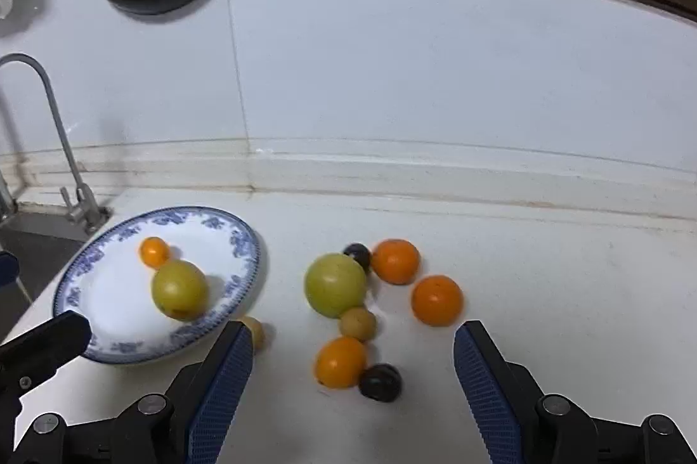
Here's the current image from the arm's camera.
1. Assess: is the green fruit near [335, 279] too wide for a finger spread of 0.08 metres? (Y/N)
N
2. Does the blue-and-white plate near [106, 282] appear to the left or to the right of the dark fruit near [380, 382] in the frame?
left
3. Compared to the dark fruit near [380, 382], is the blue-and-white plate near [106, 282] down or up on screen?
up
